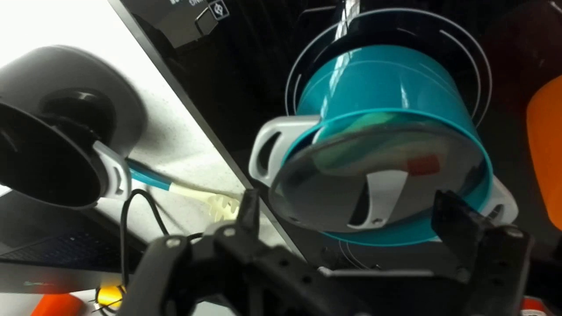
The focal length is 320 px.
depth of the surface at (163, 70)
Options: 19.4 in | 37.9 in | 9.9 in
9.9 in
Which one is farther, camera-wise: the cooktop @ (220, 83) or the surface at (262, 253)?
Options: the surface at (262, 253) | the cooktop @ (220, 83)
the cooktop @ (220, 83)
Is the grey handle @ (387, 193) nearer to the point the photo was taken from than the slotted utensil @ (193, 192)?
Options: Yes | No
Yes
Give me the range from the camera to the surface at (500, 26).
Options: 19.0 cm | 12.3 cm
19.0 cm
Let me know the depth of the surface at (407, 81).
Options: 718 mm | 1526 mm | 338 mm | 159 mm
159 mm
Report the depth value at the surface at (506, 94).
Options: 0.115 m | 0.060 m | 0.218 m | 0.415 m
0.218 m
